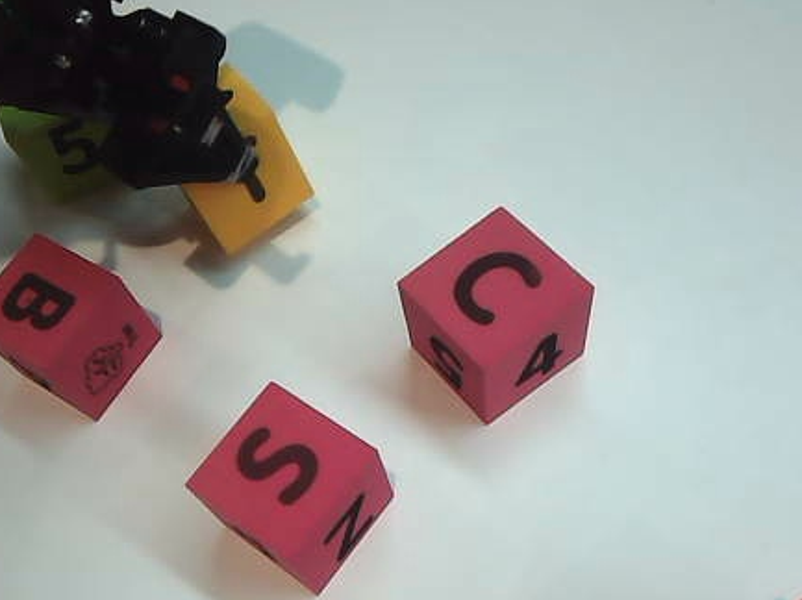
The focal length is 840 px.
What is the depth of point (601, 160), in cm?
38.2
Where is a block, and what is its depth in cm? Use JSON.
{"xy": [495, 308], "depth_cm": 30.5}
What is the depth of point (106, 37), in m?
0.282
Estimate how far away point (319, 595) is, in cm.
32.8
